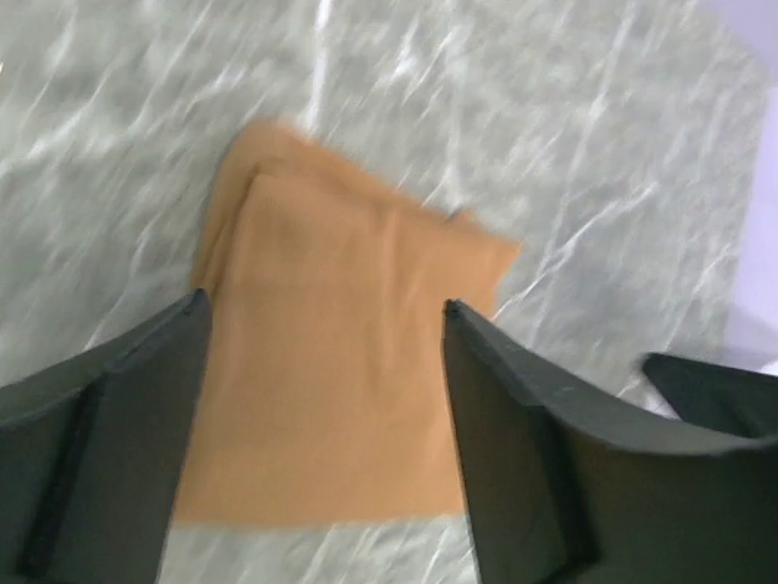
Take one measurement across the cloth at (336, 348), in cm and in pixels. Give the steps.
Physical size ≈ 19.0 cm
Edges: (299, 524), (373, 178)
Size in pixels = √((373 − 299)² + (524 − 178)²) = 354 px
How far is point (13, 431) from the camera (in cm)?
6.5
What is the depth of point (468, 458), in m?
0.12
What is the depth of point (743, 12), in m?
0.57
